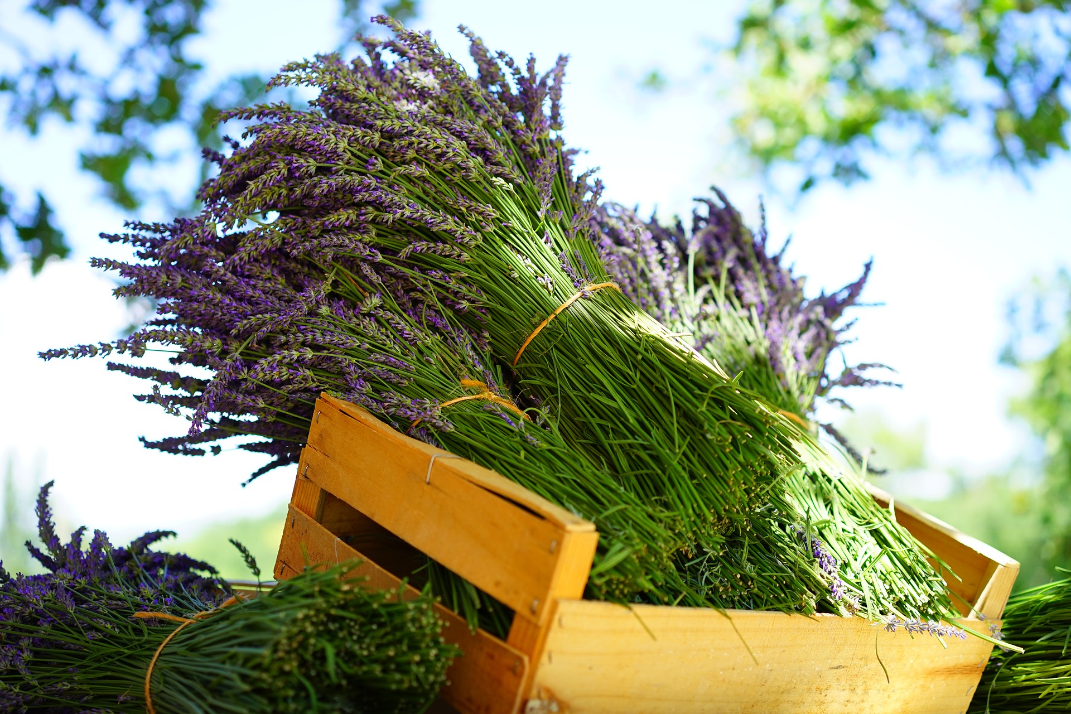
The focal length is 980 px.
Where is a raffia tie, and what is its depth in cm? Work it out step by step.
Position in the image: (479, 396)
Endpoints: (409, 425), (520, 407)
Size in pixels = sqrt((520 - 409)^2 + (425 - 407)^2) = 112 px
Real size ≈ 6.2 cm
Depth = focal length * real size / size in pixels = 980 * 6.2 / 112 = 54.2 cm
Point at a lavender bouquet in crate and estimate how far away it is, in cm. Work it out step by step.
Position in the image: (469, 308)
Endpoints: (212, 154), (938, 610)
Size in pixels = sqrt((938 - 212)^2 + (610 - 154)^2) = 857 px
Real size ≈ 49.5 cm
Depth = focal length * real size / size in pixels = 980 * 49.5 / 857 = 56.6 cm
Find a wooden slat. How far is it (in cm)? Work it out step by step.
Position in the image: (448, 513)
Endpoints: (308, 436), (583, 588)
Size in pixels = sqrt((583 - 308)^2 + (588 - 436)^2) = 314 px
Real size ≈ 15.1 cm
Depth = focal length * real size / size in pixels = 980 * 15.1 / 314 = 47.1 cm
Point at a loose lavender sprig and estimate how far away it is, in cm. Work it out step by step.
Position in the image: (924, 627)
Endpoints: (884, 622), (966, 634)
Size in pixels = sqrt((966 - 884)^2 + (634 - 622)^2) = 83 px
Real size ≈ 4.6 cm
Depth = focal length * real size / size in pixels = 980 * 4.6 / 83 = 54.3 cm
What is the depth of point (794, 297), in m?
0.776
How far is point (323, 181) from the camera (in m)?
0.549
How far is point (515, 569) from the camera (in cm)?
44.3
